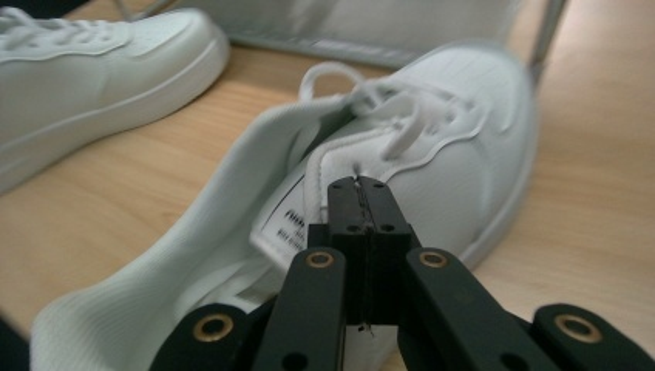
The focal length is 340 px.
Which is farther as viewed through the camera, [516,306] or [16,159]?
[16,159]

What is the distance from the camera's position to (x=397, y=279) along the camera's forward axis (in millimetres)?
79

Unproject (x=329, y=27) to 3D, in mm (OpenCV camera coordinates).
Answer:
(3, -170, 360)

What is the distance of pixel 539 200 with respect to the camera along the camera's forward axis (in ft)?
0.662

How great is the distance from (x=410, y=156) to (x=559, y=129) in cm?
15.7

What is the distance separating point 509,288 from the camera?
17.5 cm

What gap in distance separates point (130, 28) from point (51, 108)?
3.63 inches

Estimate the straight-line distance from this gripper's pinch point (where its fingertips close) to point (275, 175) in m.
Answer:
0.046

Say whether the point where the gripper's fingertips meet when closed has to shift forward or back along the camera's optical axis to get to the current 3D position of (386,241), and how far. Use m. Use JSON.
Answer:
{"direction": "back", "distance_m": 0.034}

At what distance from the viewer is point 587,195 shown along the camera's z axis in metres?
0.198

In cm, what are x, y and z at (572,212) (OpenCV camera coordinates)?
(14.3, 1.6, 19.4)

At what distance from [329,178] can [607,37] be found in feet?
1.000

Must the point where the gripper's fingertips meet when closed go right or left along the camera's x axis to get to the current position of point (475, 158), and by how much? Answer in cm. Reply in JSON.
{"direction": "right", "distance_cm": 5.7}

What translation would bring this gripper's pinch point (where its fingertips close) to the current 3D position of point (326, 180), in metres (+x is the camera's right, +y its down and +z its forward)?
(-0.009, -0.008, 0.016)

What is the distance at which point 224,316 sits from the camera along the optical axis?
0.194 ft

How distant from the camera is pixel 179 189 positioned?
0.835 ft

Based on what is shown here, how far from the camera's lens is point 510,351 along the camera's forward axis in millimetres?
48

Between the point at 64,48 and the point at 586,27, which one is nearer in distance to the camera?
the point at 64,48

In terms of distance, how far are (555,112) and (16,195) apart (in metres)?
0.435

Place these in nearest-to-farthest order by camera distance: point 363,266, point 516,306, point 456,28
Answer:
point 363,266 < point 516,306 < point 456,28

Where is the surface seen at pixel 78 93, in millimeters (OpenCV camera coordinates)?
(-200, -74, 268)

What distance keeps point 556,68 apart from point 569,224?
0.147 metres

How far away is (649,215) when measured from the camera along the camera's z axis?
18.5 cm

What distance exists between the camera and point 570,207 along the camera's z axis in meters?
0.196

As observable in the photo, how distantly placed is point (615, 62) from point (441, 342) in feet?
1.037

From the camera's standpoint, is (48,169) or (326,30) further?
(326,30)

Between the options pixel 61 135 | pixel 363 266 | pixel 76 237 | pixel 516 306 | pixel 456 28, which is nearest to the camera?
pixel 363 266
